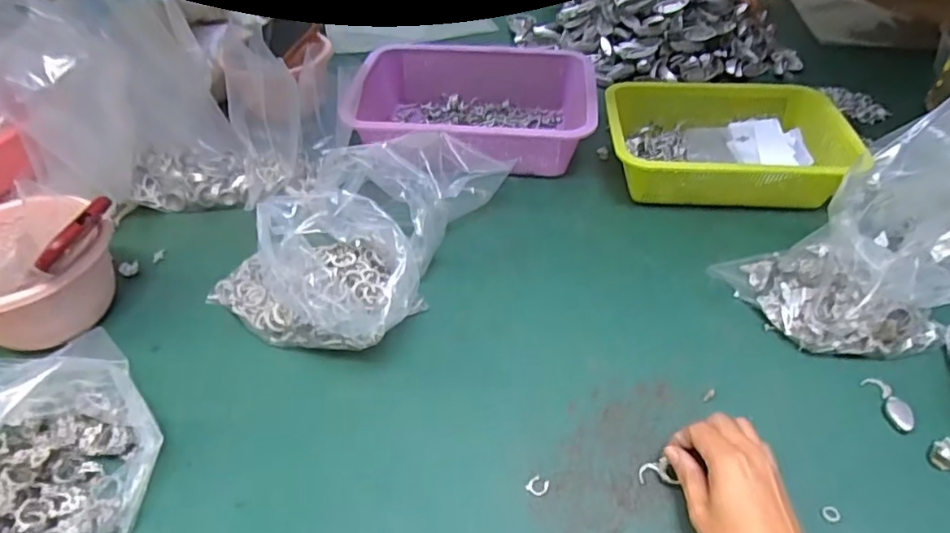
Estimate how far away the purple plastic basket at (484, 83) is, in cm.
78.3
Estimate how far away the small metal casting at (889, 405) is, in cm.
48.9
